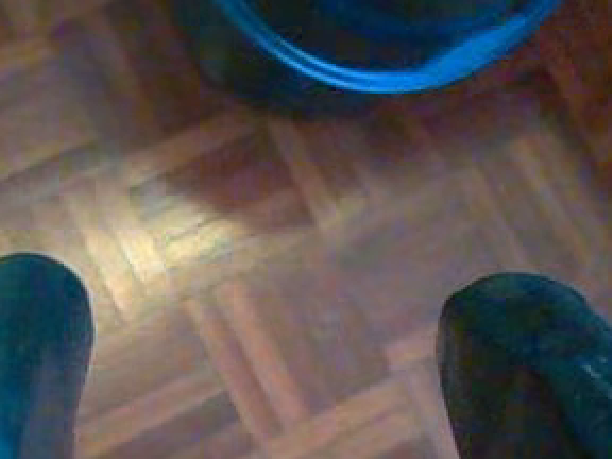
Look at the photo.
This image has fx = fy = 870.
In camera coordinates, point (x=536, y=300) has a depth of 9.3 cm.
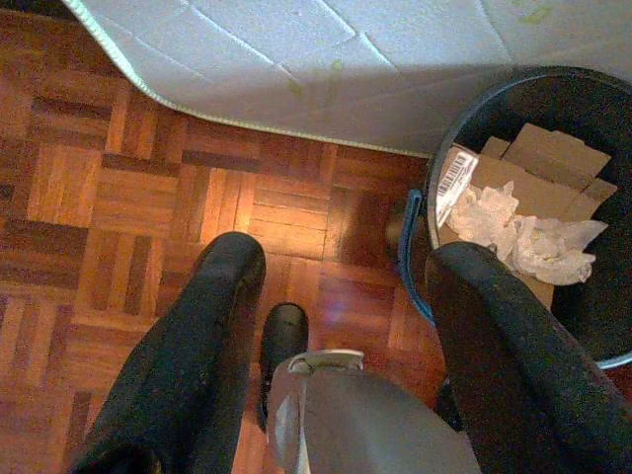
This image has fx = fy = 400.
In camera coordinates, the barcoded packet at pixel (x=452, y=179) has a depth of 46.1 cm.
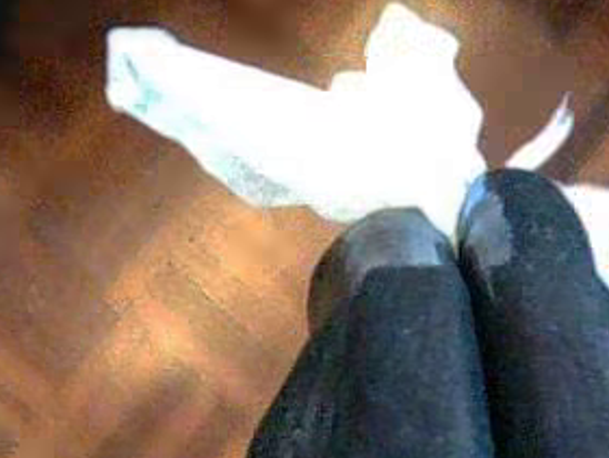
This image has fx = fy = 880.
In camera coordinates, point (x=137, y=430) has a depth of 66.6 cm.
